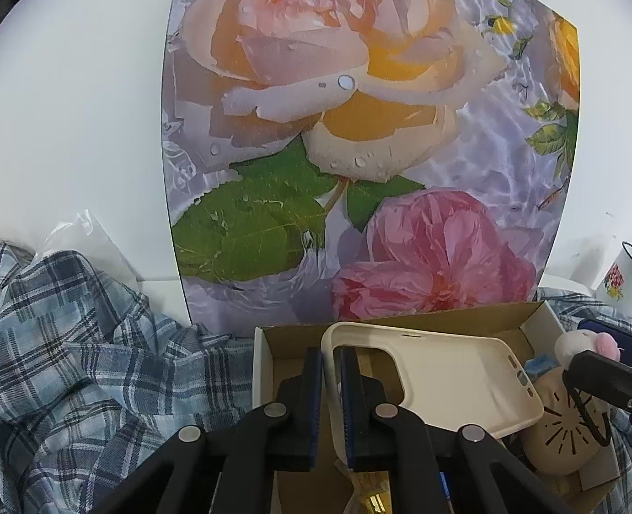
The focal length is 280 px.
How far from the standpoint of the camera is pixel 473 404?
130 millimetres

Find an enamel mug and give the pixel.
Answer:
(629, 280)

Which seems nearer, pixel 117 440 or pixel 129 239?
pixel 117 440

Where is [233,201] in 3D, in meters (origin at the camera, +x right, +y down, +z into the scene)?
(-0.050, -0.034, 0.162)

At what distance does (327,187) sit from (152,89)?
15.1 cm

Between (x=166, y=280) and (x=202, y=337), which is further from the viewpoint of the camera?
(x=166, y=280)

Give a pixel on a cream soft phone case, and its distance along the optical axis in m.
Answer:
[460, 376], 0.147 m

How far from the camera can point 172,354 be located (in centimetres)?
17.1

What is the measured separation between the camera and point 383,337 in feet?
0.503

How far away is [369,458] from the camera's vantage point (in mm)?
62

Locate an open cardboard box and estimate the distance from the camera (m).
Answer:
[263, 367], 0.148 m

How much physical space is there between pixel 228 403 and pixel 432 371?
126mm

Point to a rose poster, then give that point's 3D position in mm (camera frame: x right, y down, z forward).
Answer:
(369, 156), at (30, -58, 152)

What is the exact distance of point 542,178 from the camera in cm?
15.3

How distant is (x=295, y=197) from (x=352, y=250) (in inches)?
1.94

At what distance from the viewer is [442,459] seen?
5.8cm

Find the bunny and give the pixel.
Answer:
(572,342)

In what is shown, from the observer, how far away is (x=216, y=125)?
142 mm

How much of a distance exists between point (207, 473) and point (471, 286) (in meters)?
0.206

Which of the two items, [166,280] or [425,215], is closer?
[425,215]

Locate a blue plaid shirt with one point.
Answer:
[81, 362]

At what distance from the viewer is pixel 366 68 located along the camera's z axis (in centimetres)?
12.9

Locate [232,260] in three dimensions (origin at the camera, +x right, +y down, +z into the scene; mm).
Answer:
(-55, 2, 179)
